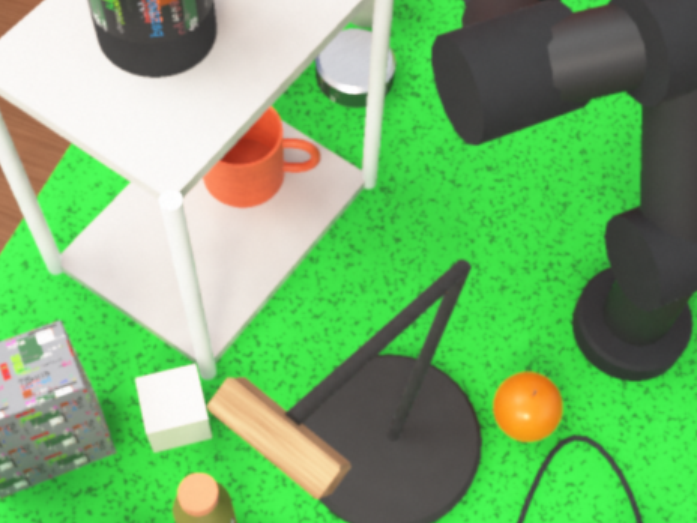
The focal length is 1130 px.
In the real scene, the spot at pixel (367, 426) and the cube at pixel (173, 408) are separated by 17.3 cm, point to point.
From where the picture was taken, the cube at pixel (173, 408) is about 100.1 cm away.
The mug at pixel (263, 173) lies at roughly 109.6 cm from the camera.
